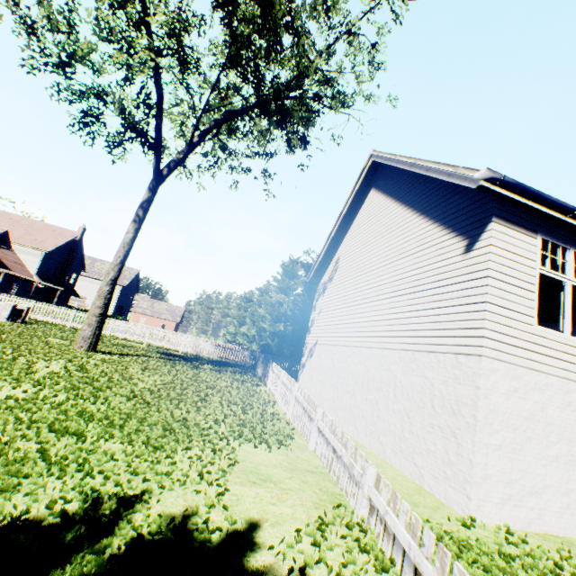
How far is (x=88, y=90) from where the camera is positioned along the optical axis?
11.9 metres

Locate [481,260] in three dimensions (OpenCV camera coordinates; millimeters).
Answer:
(3857, -548, 5754)

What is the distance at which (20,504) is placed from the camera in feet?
9.50

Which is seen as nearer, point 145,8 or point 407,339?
point 407,339

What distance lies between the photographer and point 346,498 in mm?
4336

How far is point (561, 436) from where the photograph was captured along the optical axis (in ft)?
17.5

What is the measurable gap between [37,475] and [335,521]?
3.47m

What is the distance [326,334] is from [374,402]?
4.83m

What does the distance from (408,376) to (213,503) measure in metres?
5.03

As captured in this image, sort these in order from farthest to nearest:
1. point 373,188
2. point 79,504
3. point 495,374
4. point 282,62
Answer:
point 282,62 > point 373,188 > point 495,374 > point 79,504

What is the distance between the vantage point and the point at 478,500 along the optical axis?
4684 mm

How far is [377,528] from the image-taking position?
341 cm

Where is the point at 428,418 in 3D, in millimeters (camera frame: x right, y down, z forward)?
(2890, 2669, 5910)

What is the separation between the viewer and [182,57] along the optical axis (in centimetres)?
1524

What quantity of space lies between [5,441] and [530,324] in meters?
8.66

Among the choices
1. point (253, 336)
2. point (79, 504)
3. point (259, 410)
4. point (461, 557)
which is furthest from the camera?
point (253, 336)

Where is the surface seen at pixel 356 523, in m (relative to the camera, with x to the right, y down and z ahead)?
(0.86, 2.94, 3.59)

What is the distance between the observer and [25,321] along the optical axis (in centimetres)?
1748

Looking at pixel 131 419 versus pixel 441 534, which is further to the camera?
pixel 131 419

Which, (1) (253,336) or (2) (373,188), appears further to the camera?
(1) (253,336)

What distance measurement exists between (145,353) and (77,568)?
15.6 m

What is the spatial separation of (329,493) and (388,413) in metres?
3.35

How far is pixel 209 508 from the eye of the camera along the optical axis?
3451 mm
